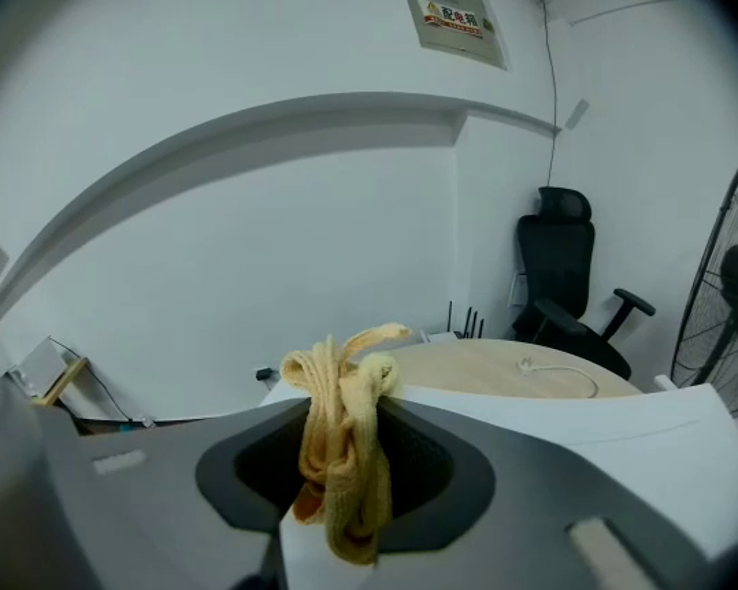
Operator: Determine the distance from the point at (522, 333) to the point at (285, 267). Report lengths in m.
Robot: 1.214
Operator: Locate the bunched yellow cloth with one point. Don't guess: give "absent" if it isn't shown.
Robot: (342, 456)
